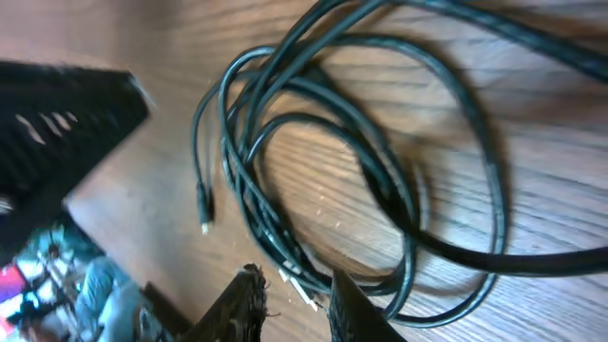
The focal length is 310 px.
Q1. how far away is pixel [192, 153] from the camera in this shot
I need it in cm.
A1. 23.7

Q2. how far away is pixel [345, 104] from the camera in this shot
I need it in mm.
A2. 129

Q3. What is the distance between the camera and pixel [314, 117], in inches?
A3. 5.7

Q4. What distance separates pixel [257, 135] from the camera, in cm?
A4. 17.1

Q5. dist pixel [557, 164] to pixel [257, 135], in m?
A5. 0.130

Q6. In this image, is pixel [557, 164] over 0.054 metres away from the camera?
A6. yes

